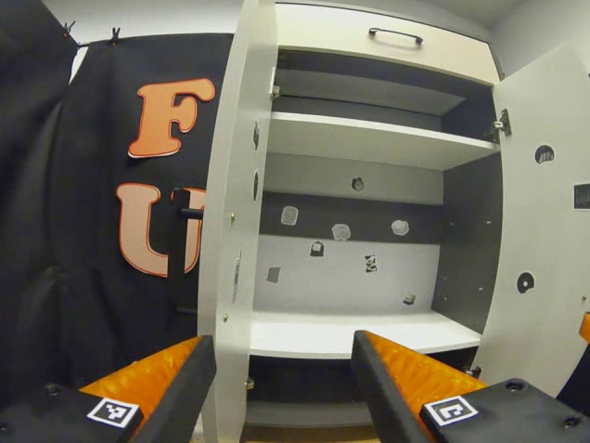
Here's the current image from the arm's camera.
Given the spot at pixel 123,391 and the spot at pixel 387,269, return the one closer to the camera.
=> the spot at pixel 123,391
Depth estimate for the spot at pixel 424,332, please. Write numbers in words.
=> twenty-two inches
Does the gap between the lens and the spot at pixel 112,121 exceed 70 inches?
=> no
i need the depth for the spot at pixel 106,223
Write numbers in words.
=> thirty-two inches
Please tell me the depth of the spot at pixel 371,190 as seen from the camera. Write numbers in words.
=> twenty-eight inches
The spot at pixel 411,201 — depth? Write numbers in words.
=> twenty-nine inches
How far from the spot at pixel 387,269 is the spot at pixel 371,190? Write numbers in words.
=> nine inches
